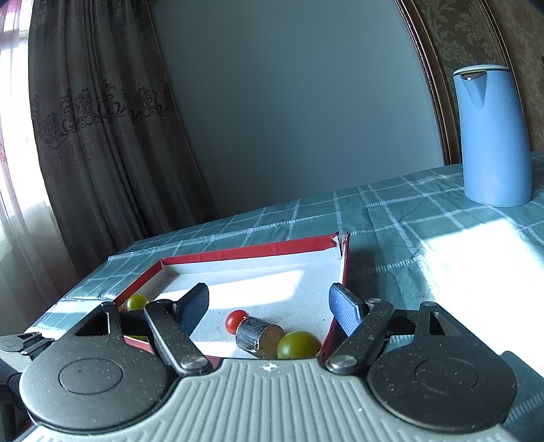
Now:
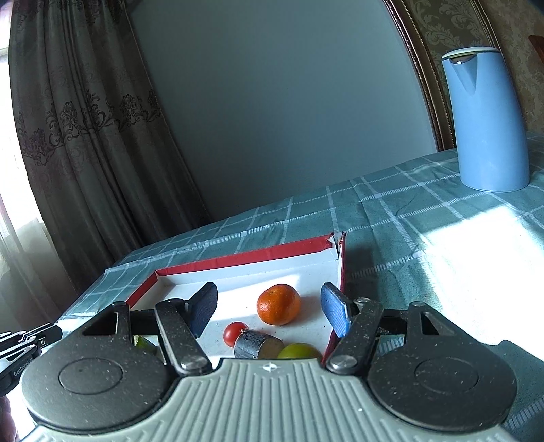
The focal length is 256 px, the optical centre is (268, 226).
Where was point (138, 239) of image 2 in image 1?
[143, 230]
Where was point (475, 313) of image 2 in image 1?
[470, 315]
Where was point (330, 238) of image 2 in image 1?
[335, 238]
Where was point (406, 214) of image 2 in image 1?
[409, 221]
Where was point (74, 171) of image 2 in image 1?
[85, 158]
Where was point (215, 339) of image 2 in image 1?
[216, 326]
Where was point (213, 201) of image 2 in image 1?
[220, 199]
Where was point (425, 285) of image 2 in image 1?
[423, 286]
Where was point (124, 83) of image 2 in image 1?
[141, 76]
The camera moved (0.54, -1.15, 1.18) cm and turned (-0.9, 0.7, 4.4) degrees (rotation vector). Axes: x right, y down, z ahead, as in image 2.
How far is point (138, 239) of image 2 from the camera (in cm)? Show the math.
Same point in image 1: (143, 230)
Lens distortion: too large to triangulate
Estimated depth: about 105.4 cm
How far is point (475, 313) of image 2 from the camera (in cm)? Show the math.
Same point in image 1: (470, 315)
Lens distortion: too large to triangulate
Estimated depth: about 14.8 cm
